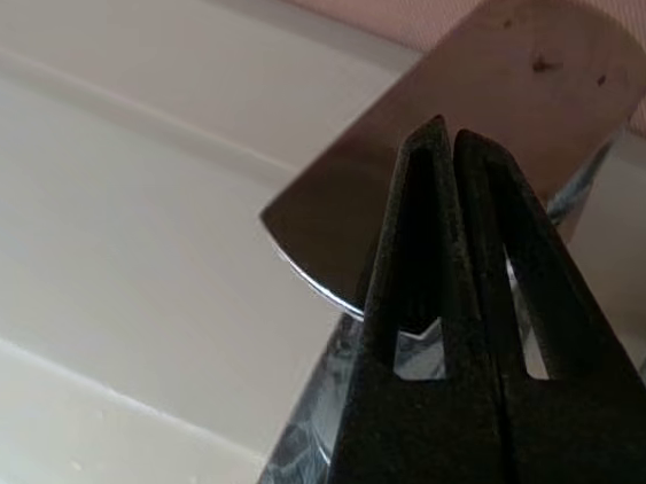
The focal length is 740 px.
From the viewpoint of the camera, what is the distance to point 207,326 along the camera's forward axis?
11.30 inches

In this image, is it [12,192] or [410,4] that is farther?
[12,192]

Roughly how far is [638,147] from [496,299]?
171mm

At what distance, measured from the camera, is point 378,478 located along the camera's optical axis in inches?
2.89

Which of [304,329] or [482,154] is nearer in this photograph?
[482,154]

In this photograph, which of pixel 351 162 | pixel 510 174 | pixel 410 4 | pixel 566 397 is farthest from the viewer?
pixel 410 4

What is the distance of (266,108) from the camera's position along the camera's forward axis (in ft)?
0.976

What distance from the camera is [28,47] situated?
0.337 m

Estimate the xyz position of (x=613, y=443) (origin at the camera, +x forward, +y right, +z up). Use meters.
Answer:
(0.073, 0.029, -0.020)

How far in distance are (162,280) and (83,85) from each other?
0.104 meters

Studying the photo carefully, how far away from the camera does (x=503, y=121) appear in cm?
13.9

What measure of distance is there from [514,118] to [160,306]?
186 mm

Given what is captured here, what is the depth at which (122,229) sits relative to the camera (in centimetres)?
30.5

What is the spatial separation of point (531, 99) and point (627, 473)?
3.50 inches

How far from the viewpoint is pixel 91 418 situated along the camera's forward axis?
0.945 feet

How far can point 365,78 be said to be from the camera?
26.3 cm

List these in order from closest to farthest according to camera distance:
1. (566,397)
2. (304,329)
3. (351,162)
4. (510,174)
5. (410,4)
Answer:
1. (566,397)
2. (510,174)
3. (351,162)
4. (410,4)
5. (304,329)

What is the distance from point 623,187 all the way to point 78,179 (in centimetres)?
21.6

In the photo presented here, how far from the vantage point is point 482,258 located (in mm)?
97

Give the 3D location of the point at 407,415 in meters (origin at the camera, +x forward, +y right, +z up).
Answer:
(0.079, 0.009, -0.018)

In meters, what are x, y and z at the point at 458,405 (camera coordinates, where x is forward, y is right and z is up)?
(0.079, 0.015, -0.017)

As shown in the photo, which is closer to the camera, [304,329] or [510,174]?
[510,174]

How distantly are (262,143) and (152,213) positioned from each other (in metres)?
0.053
